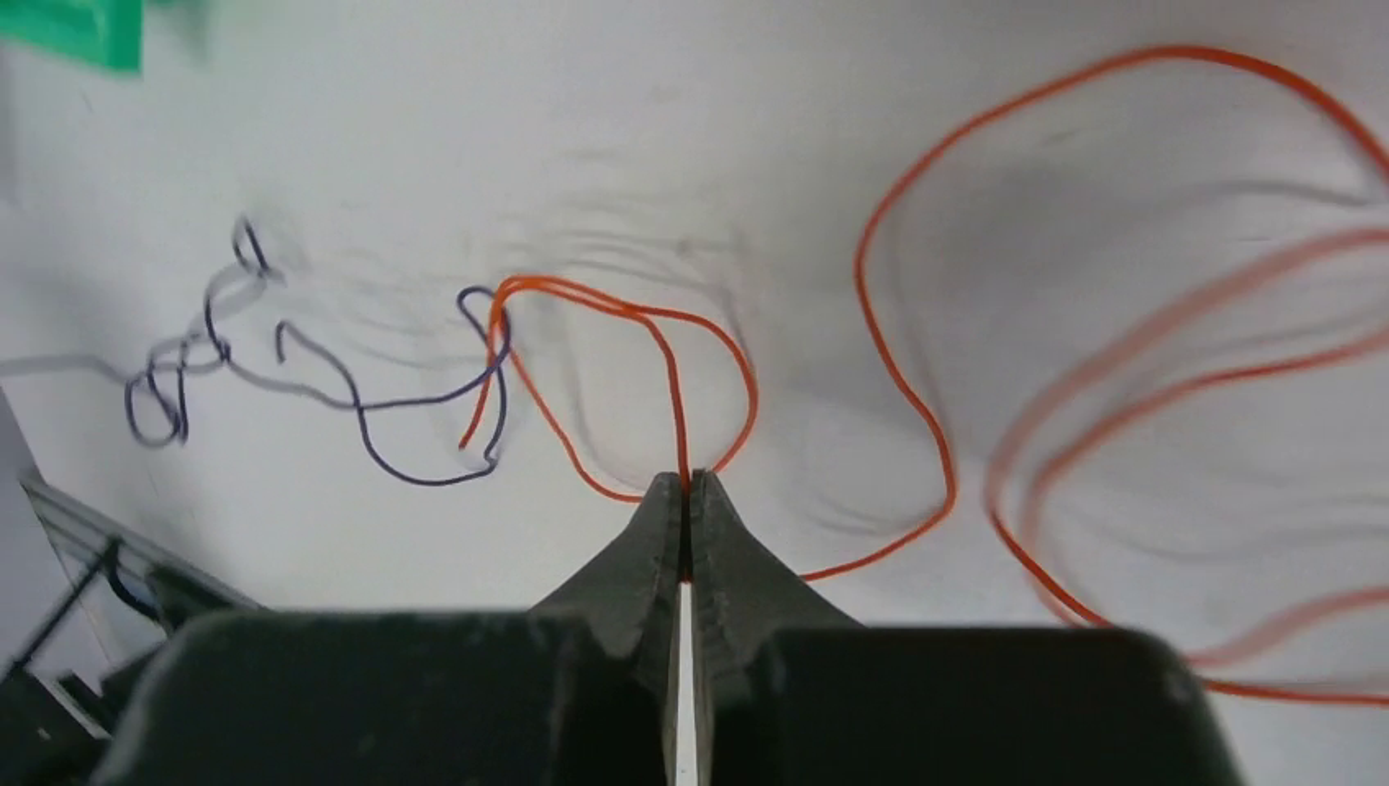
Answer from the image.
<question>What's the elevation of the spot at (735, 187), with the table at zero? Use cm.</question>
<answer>0.0 cm</answer>
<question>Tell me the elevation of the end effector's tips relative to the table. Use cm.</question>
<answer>4.5 cm</answer>
